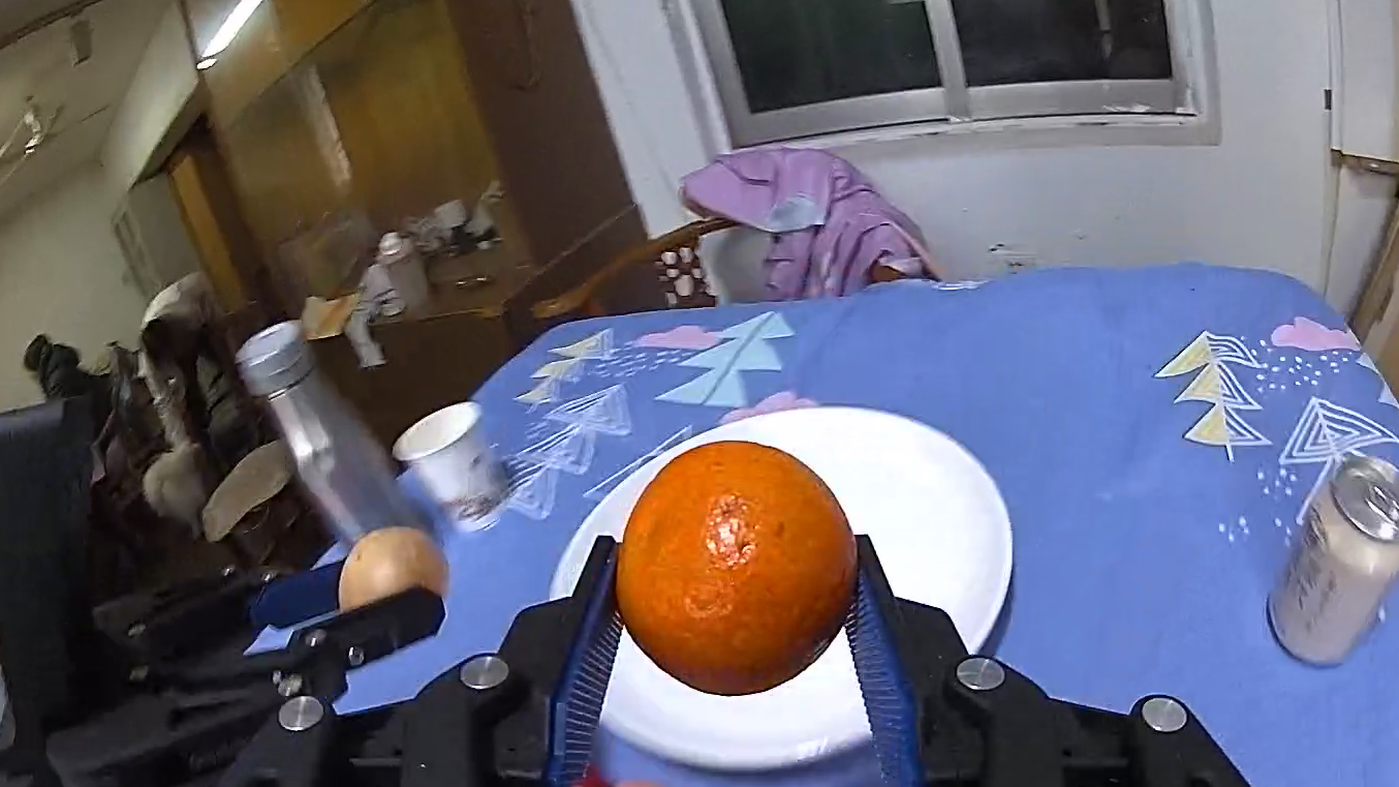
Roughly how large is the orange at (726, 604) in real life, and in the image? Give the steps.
Actual span ≈ 4.7 cm
Opposite edges: (703, 692), (769, 446)
Apparent span = √((769 − 703)² + (692 − 446)²) = 255 px
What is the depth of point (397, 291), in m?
1.32
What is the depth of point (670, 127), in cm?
144.1
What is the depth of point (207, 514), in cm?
142.2
